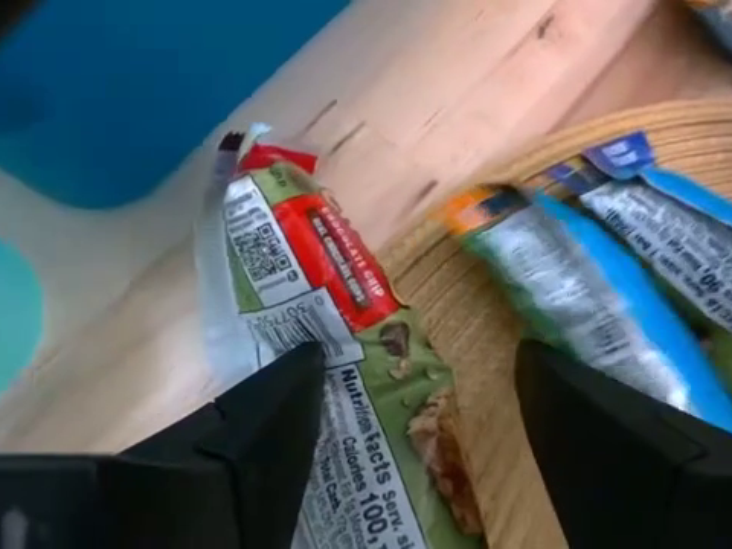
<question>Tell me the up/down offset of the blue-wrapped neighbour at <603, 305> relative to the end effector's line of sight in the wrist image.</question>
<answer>Up: 1.4 cm.</answer>
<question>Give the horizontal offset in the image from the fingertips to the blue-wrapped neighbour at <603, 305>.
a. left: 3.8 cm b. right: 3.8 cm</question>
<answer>b</answer>
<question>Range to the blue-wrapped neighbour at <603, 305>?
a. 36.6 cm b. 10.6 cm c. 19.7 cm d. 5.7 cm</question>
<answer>b</answer>
